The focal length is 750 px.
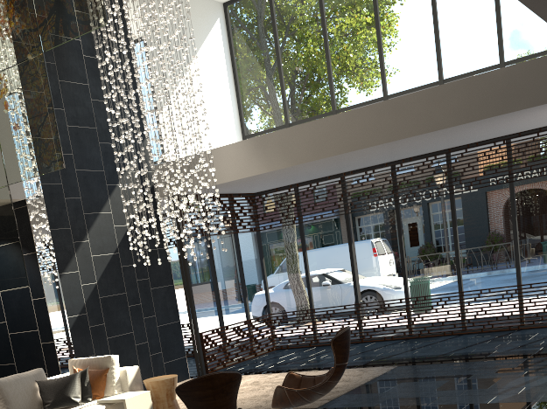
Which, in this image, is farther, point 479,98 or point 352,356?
point 352,356

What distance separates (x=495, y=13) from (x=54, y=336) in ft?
24.8

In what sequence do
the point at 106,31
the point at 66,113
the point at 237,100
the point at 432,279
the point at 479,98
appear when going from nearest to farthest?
the point at 479,98, the point at 66,113, the point at 106,31, the point at 432,279, the point at 237,100

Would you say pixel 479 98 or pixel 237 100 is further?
pixel 237 100

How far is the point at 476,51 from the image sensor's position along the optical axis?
39.6 feet

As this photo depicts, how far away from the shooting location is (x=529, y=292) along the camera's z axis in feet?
37.8

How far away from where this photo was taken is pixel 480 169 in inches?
472

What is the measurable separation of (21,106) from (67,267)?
5837mm

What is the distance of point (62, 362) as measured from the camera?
933 cm

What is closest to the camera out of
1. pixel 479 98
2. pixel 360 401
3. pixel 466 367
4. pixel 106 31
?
pixel 360 401

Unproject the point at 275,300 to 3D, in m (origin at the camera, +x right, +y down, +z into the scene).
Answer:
(0.05, 1.68, 13.74)

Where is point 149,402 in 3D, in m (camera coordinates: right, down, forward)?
(-1.28, 2.00, 7.62)

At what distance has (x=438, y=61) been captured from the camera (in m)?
12.3

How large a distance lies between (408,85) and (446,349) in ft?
13.6

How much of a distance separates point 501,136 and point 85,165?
5.90 meters

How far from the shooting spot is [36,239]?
9.42 m

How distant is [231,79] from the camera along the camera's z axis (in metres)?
14.0

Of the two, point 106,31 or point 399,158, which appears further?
point 399,158

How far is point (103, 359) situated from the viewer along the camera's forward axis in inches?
316

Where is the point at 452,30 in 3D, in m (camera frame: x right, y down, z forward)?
(2.53, -2.37, 12.24)

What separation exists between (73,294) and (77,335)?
21.1 inches

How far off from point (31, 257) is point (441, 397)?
525cm

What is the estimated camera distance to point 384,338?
12.6 meters
